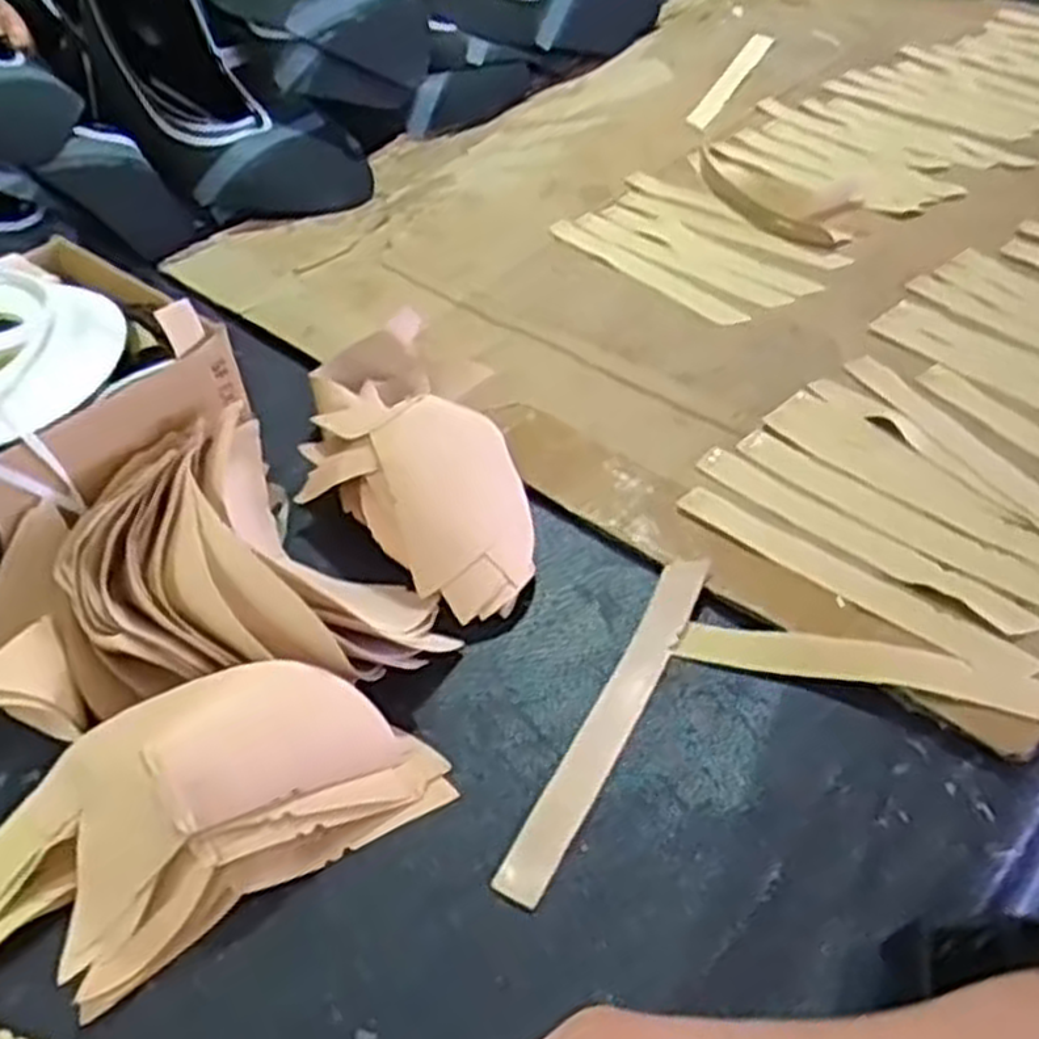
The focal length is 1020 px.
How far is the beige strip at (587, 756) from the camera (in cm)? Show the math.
Edge pixels: (699, 560), (510, 900)
Real size ≈ 16.7 cm
Size in the image = √((699 − 510)² + (900 − 560)²) = 389 px
Depth = focal length × real size / size in the image = 1020 × 16.7 / 389 = 43.8 cm
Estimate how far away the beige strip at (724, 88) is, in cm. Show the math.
Edge pixels: (767, 35), (693, 127)
Real size ≈ 10.1 cm
Size in the image = √((767 − 693)² + (127 − 35)²) = 118 px
Depth = focal length × real size / size in the image = 1020 × 10.1 / 118 = 87.3 cm
